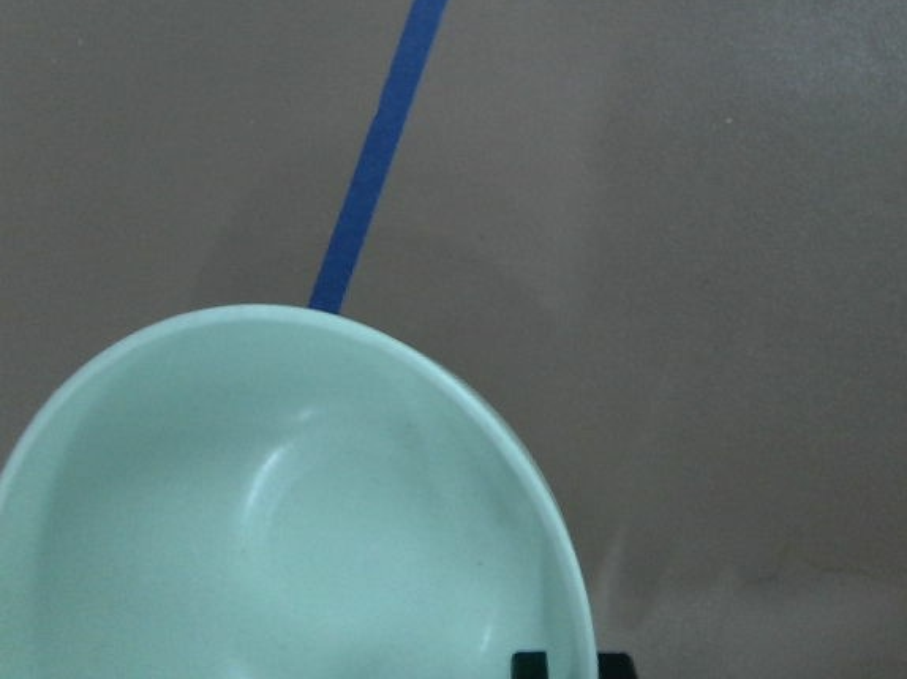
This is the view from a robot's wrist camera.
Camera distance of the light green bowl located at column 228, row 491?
18.8 centimeters
